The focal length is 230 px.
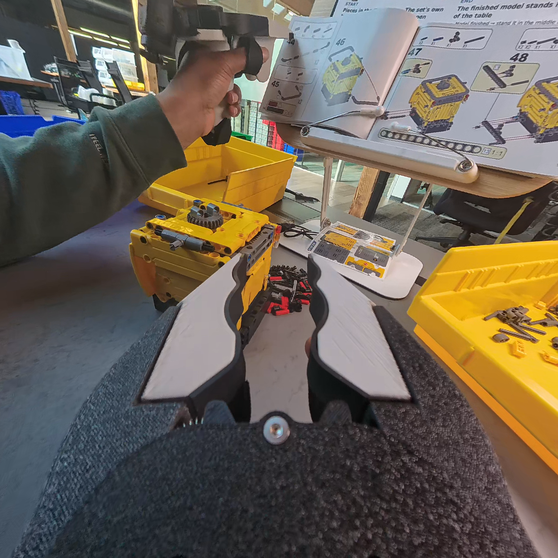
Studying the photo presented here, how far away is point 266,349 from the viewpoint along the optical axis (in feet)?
0.727

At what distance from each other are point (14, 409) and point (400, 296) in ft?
1.253

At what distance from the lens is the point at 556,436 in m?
0.153

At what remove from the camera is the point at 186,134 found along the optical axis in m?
0.291

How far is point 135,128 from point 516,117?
15.14 inches

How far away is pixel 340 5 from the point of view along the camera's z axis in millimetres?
301

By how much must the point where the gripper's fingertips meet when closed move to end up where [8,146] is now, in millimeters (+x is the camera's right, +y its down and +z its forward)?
(-255, -111, 68)

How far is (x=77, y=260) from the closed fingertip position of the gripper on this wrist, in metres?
0.283

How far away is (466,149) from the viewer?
0.241 meters

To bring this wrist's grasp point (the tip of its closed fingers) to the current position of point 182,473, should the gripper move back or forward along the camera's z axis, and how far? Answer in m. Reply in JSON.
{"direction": "back", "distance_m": 0.108}

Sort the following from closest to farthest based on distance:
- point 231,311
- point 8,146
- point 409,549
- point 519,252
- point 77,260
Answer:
point 409,549 < point 231,311 < point 8,146 < point 519,252 < point 77,260

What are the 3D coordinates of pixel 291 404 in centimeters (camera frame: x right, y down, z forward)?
(1.0, 9.8, 18.3)

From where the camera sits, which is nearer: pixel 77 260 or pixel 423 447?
pixel 423 447

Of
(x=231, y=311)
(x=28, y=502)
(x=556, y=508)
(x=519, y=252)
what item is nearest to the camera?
(x=231, y=311)

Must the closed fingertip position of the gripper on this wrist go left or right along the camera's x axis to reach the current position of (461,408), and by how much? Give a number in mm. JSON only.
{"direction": "right", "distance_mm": 47}

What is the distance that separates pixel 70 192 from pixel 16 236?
6.8cm

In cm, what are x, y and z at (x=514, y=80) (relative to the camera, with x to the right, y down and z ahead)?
(22.6, -19.0, 22.4)

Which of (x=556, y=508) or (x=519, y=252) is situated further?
(x=519, y=252)

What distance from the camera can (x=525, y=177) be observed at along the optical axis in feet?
0.743

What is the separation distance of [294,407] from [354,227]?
1.373 feet

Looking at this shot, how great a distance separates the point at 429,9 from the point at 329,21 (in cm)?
11.5

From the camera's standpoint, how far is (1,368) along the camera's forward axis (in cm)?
17.5

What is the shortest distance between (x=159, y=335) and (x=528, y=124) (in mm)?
348

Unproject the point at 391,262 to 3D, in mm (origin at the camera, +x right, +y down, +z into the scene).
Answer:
(188, -28, 392)

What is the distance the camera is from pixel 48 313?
22.0cm

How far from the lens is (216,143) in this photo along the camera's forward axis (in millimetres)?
340

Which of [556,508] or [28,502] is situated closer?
[28,502]
